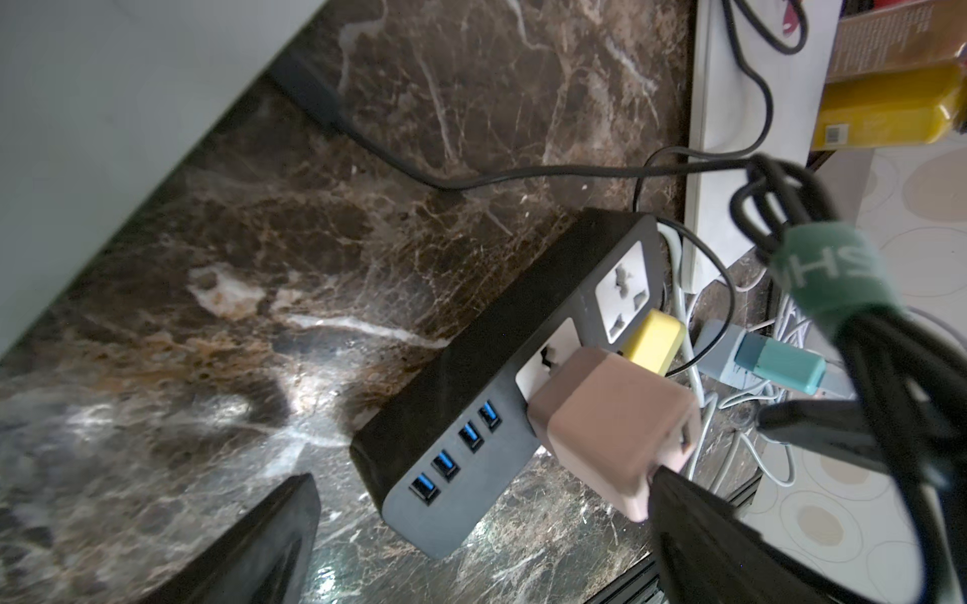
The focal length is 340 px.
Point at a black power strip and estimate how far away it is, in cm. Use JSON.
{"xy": [448, 443], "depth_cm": 11.3}
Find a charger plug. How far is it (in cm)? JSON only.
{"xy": [612, 418], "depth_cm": 11.2}
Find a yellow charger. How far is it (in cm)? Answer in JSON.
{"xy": [652, 345], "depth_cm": 18.7}
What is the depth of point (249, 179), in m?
0.09
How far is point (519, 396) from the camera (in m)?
0.13
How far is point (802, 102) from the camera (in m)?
0.26
